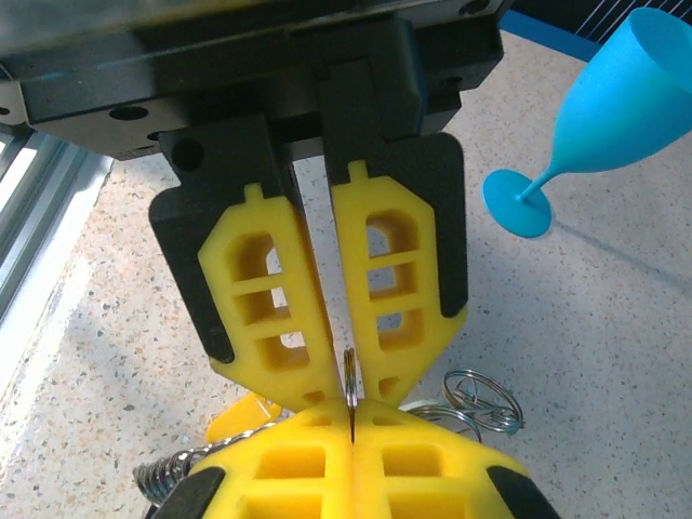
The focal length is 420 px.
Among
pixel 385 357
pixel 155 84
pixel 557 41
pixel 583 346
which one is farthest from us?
pixel 557 41

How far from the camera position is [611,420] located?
0.324 meters

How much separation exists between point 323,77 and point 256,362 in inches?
2.39

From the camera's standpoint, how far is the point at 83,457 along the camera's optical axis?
219mm

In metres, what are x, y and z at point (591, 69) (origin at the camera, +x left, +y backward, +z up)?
(-0.161, -0.276, 0.128)

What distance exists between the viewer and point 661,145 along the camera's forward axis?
10.96 inches

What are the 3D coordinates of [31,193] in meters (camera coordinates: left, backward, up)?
(0.208, -0.275, 0.047)

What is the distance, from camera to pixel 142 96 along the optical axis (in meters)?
0.075

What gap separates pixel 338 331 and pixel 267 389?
197 mm

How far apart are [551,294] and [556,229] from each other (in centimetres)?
7.3

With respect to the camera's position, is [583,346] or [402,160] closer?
[402,160]

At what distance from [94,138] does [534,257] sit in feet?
1.188

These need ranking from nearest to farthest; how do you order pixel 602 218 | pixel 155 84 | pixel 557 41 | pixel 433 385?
pixel 155 84
pixel 433 385
pixel 602 218
pixel 557 41

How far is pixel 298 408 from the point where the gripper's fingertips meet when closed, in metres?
0.014

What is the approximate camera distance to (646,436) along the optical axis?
0.326 m

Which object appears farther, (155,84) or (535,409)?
(535,409)

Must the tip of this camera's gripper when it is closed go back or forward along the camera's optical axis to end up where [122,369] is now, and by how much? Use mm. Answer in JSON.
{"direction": "forward", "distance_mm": 150}

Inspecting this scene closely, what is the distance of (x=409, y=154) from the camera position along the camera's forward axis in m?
0.082

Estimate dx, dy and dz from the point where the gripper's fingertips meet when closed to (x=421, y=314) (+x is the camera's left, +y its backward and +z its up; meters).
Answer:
(-0.015, -0.001, 0.023)

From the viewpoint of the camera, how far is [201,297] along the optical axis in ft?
0.290

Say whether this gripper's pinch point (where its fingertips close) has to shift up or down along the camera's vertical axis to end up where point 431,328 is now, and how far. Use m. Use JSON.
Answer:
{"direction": "up", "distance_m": 0.020}

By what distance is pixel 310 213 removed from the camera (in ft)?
1.072

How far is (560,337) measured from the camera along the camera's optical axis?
344 mm

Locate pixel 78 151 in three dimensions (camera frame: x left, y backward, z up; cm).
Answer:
(19.3, -30.0, 8.0)

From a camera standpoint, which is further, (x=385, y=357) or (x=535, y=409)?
(x=535, y=409)

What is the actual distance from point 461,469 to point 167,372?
0.226 metres

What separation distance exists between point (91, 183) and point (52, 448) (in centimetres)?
16.9
